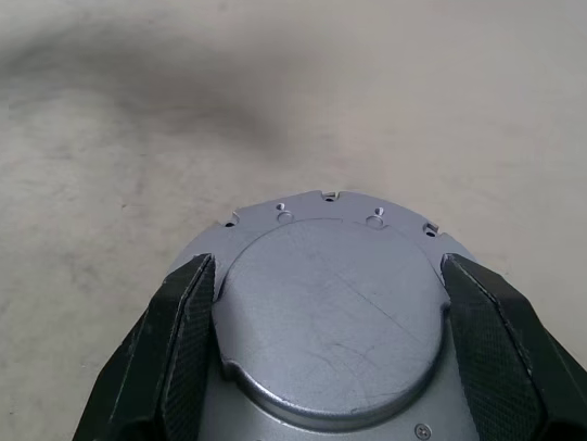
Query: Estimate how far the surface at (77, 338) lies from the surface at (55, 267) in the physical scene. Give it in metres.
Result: 0.031 m.
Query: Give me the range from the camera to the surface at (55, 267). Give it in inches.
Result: 5.8 in.
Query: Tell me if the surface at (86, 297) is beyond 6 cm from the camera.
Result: Yep.
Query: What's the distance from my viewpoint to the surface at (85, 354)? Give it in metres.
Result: 0.127 m.
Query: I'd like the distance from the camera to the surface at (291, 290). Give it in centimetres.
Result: 9.9 cm.
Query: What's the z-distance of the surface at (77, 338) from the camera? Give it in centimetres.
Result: 13.1 cm.
